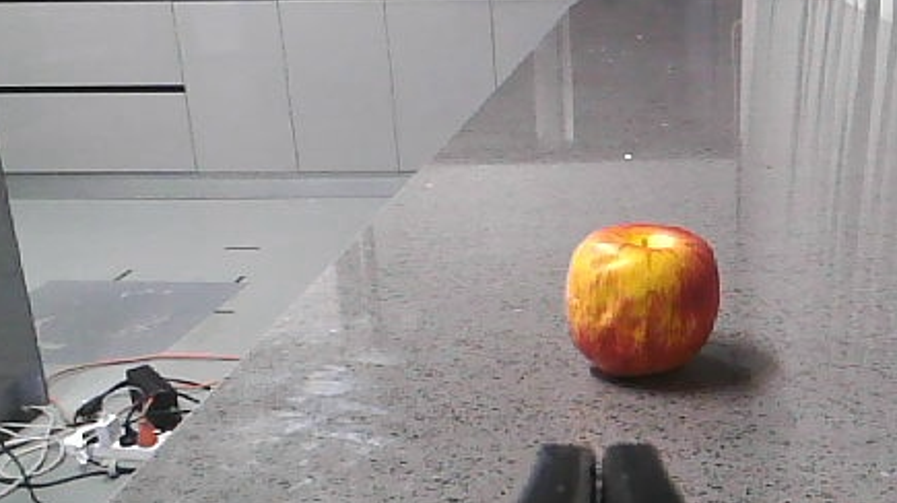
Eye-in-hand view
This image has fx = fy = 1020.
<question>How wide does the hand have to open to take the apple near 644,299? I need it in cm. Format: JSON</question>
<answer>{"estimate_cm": 6.9}</answer>
